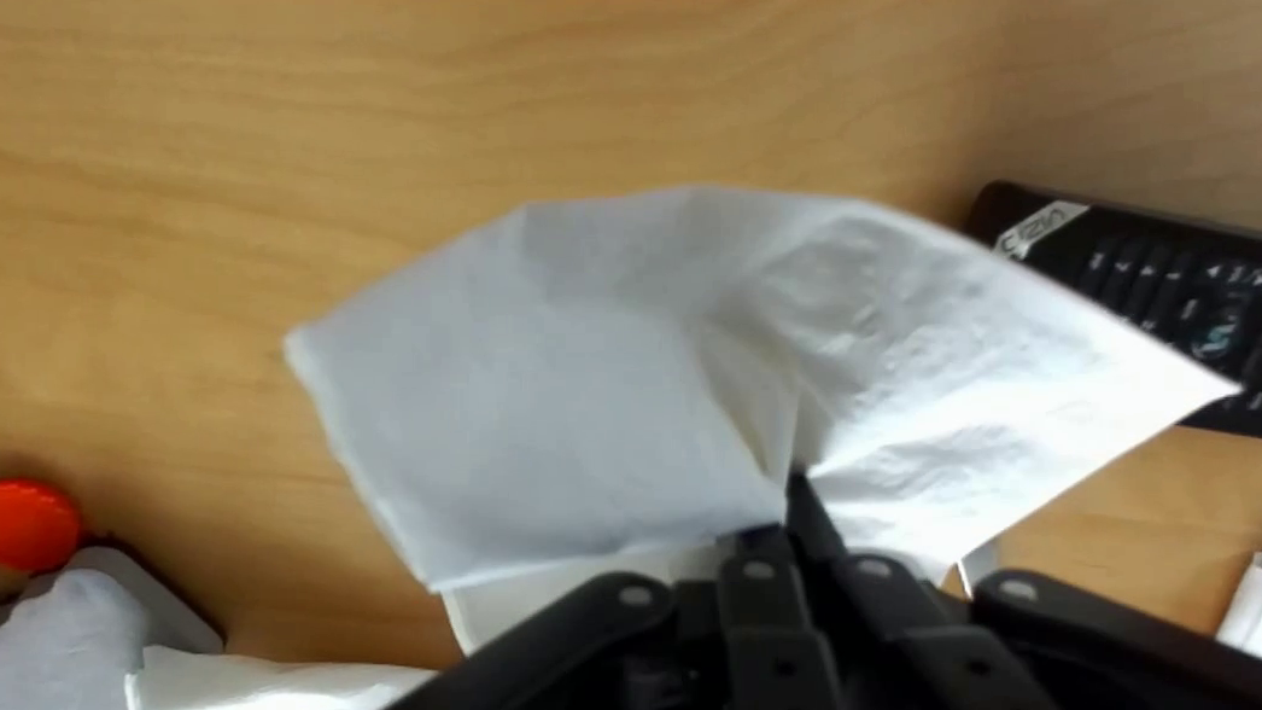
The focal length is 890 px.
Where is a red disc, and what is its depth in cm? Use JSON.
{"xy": [22, 524], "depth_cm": 26.4}
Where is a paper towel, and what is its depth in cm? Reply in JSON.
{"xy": [660, 345], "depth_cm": 15.3}
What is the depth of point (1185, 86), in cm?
23.1
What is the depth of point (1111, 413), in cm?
15.7
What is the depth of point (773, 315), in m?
0.153
